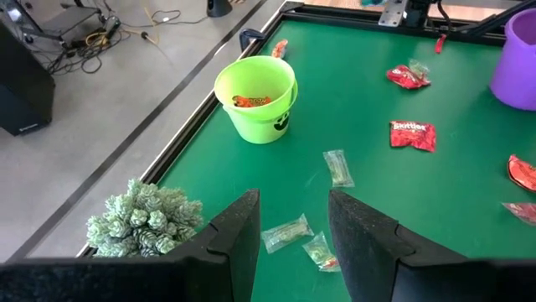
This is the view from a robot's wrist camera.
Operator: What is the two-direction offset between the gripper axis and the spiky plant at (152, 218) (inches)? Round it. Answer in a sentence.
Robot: To line the gripper up with the spiky plant at (152, 218) in its own frame, it should move 6 in left and 5 in down.
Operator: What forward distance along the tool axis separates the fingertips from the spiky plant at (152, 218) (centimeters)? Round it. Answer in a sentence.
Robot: The spiky plant at (152, 218) lies ahead of the gripper tips, along the gripper axis, by 18 cm.
